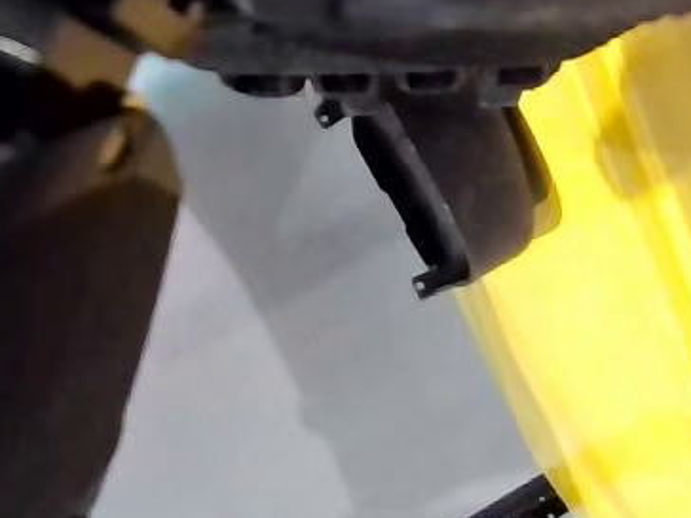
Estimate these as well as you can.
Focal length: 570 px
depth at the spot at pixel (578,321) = 27.8 centimeters
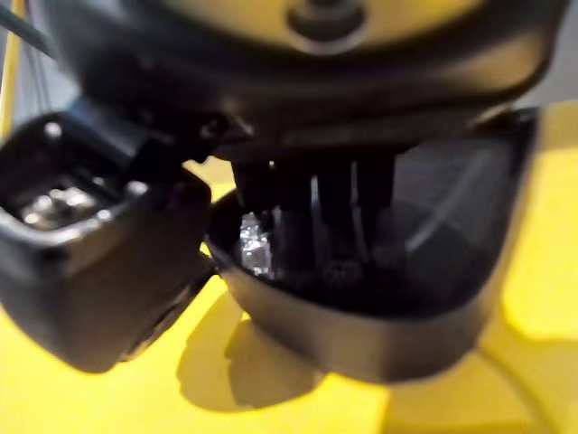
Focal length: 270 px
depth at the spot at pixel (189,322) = 14.4 centimeters
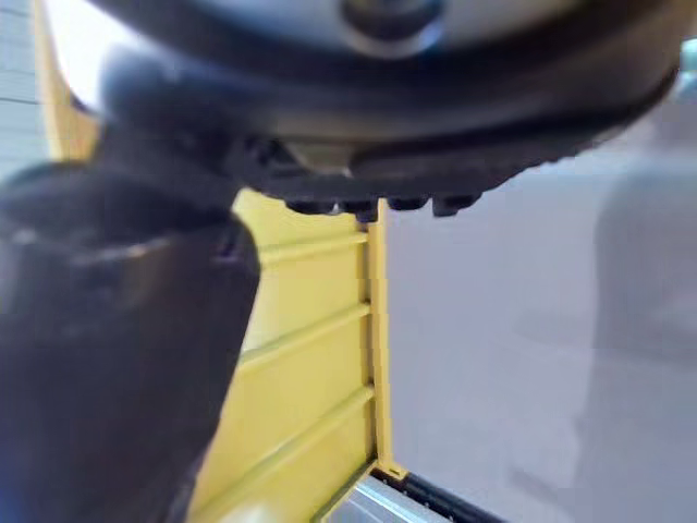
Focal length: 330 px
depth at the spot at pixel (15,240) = 3.6 centimeters
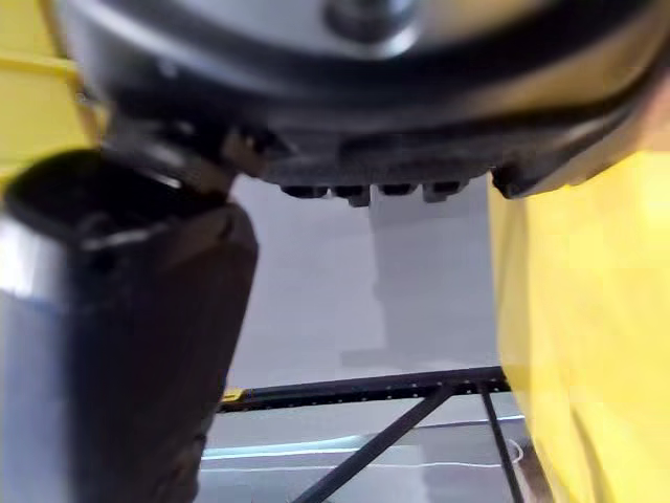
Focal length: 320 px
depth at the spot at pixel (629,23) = 4.1 centimeters
